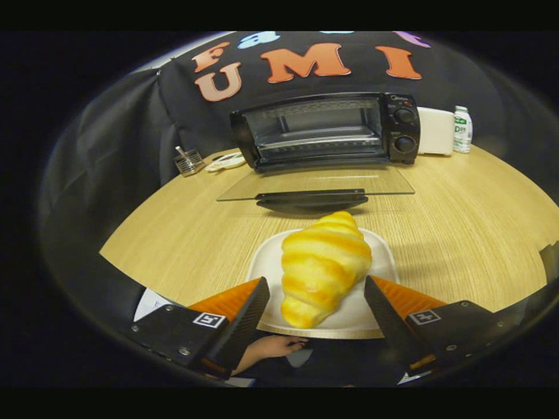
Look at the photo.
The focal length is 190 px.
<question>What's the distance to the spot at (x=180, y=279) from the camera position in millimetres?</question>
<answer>It's 255 mm away.</answer>
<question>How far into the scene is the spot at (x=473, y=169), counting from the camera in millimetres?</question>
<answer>Around 258 mm.</answer>
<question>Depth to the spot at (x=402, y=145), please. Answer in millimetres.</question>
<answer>I'd estimate 282 mm.</answer>
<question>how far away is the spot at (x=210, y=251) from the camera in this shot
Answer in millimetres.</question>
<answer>The camera is 289 mm from the spot at (x=210, y=251).</answer>
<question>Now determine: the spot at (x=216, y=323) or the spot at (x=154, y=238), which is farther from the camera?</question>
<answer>The spot at (x=154, y=238), I'd say.</answer>
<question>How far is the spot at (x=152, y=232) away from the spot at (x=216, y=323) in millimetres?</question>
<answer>I get 453 mm.</answer>
